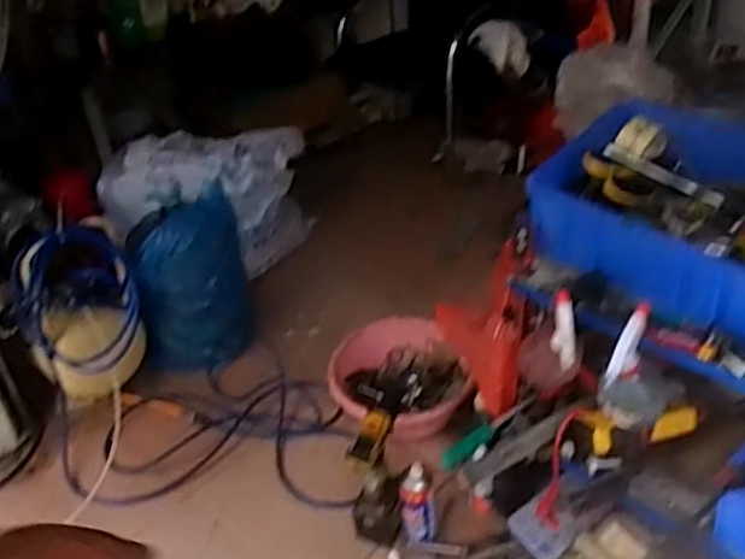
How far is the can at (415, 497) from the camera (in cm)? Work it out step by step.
Edges: (416, 461), (423, 542)
Physical span ≈ 15.5 cm
Span in the image = √((423 - 416)² + (542 - 461)²) = 81 px
Focal length ≈ 730 px
Depth = focal length · physical span / span in the image = 730 · 15.5 / 81 = 139.7 cm
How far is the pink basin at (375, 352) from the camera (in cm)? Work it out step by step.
Edges: (326, 379), (472, 379)
Physical span ≈ 34.1 cm
Span in the image = 472 - 326 = 146 px
Depth = focal length · physical span / span in the image = 730 · 34.1 / 146 = 170.5 cm
